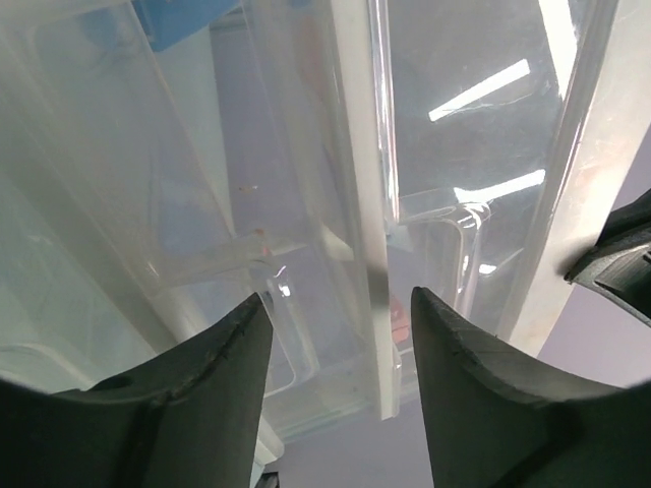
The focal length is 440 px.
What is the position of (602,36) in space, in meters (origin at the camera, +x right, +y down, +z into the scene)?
(0.069, -0.052, 0.105)

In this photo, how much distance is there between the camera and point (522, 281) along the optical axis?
173 millimetres

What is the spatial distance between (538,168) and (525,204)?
0.015 metres

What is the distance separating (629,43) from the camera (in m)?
0.106

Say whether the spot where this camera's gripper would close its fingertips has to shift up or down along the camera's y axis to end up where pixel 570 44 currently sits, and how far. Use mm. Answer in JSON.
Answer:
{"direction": "up", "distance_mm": 70}

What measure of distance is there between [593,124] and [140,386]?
131 mm

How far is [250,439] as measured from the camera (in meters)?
0.108

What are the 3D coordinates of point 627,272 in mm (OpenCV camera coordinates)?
(128, 12, 178)

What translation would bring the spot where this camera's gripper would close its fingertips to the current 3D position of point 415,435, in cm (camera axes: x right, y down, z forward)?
(13.1, 27.2, 50.2)

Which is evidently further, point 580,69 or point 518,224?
point 518,224

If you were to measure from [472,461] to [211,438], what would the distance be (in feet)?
0.151

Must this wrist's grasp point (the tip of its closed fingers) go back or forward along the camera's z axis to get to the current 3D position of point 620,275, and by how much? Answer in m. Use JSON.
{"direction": "forward", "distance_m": 0.028}

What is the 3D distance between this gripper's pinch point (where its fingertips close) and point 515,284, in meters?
0.077

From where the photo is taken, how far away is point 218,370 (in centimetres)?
8.4

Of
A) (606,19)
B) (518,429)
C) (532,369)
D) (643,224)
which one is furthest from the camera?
(643,224)

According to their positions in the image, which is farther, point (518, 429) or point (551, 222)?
point (551, 222)

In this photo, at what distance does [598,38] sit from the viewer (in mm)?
106

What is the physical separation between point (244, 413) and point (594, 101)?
12.2 centimetres

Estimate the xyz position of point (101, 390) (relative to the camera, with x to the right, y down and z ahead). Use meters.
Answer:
(-0.035, 0.023, 0.070)

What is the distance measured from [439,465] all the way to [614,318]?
68.0cm

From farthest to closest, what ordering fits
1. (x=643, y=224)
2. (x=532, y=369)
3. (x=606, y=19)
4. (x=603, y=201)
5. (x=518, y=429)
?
1. (x=643, y=224)
2. (x=603, y=201)
3. (x=606, y=19)
4. (x=532, y=369)
5. (x=518, y=429)

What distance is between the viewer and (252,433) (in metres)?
0.112

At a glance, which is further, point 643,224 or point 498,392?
point 643,224

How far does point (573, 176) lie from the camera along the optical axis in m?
0.135

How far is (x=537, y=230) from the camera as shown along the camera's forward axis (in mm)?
154

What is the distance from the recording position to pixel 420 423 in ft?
2.142

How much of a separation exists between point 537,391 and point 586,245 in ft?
0.405
